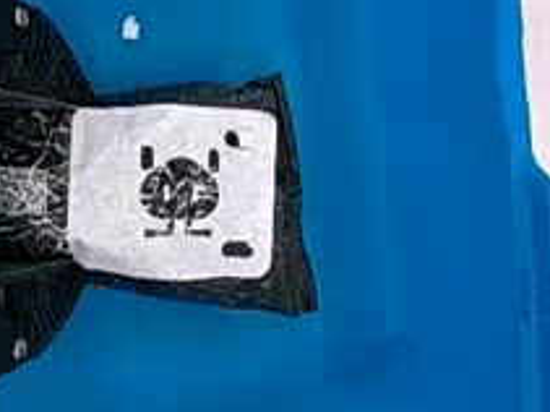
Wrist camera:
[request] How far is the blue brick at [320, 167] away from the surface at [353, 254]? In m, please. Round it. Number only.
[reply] Blue brick not found.
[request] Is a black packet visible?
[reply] Yes.
